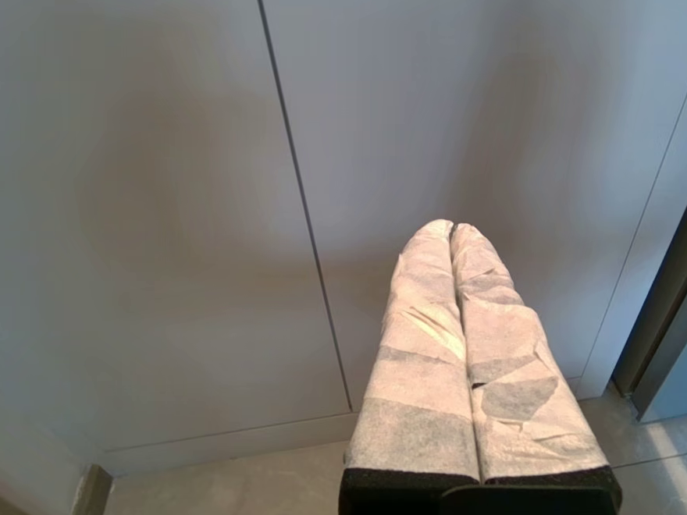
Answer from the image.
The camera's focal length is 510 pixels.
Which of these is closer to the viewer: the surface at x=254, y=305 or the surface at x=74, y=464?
surface at x=254, y=305
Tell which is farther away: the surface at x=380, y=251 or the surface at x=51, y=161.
surface at x=380, y=251
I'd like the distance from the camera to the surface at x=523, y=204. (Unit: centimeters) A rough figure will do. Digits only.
64
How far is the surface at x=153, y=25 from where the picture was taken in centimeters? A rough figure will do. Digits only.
46
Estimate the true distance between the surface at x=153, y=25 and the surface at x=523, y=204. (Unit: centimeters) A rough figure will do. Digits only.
45
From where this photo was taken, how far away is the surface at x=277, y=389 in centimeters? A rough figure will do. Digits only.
87
